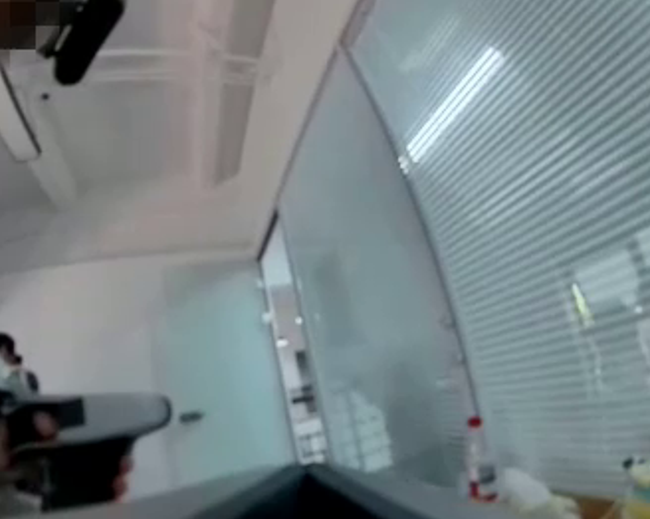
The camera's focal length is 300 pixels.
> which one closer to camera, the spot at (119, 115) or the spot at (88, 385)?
spot at (88, 385)
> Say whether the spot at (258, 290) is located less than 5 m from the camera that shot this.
Yes
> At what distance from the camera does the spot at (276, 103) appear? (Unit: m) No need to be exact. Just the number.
1.9
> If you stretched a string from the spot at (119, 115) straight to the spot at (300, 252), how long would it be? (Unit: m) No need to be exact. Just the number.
2.1
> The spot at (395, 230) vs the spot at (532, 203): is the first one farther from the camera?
Yes
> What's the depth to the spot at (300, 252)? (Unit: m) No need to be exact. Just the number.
1.7
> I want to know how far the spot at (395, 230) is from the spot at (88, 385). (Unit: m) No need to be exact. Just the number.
2.5
